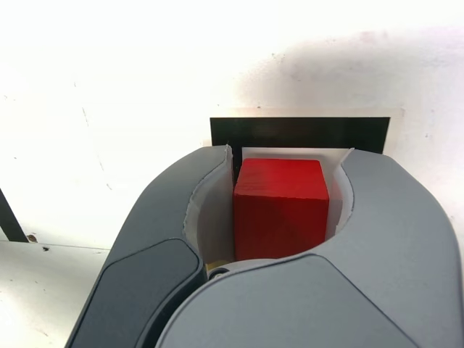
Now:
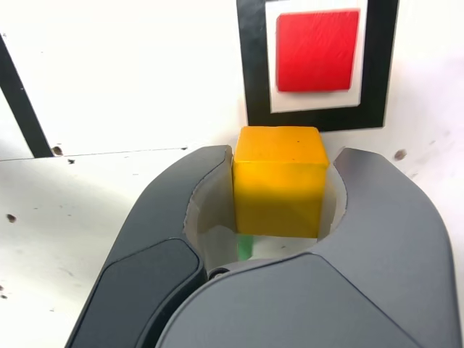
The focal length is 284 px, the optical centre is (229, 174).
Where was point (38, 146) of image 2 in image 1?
[13, 233]
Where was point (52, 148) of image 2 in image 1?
[27, 236]
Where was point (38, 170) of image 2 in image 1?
[14, 250]
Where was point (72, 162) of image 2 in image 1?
[47, 249]
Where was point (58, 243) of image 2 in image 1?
[34, 309]
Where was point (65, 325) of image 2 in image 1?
out of view
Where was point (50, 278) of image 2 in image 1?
[26, 335]
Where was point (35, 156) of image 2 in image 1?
[10, 240]
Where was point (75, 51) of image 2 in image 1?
[47, 162]
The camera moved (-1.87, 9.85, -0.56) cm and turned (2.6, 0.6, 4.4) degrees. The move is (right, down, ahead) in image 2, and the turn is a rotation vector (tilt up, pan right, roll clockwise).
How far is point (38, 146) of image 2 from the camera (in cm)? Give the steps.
In image 1: (13, 233)
Lens distortion: small
Corrected for the turn = (13, 233) rotated by (-2.6, -0.6, -4.4) degrees = (11, 264)
Shift in y = 264 - 146 = 118 px
Pixels from centre = 264 - 174 = 90 px
Depth = (focal length · move down - pixels from centre · move ahead) / shift = (284 · 9.85 - 90 · (-0.56)) / 118 = (2797.4 - (-50.4)) / 118 = 2847.8 / 118 = 24.1 cm
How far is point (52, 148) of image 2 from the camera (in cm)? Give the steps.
In image 1: (27, 236)
Lens distortion: small
Corrected for the turn = (27, 236) rotated by (-2.6, -0.6, -4.4) degrees = (26, 266)
Shift in y = 266 - 148 = 118 px
Pixels from centre = 266 - 174 = 92 px
Depth = (focal length · move down - pixels from centre · move ahead) / shift = (284 · 9.85 - 92 · (-0.56)) / 118 = (2797.4 - (-51.52)) / 118 = 2848.92 / 118 = 24.1 cm
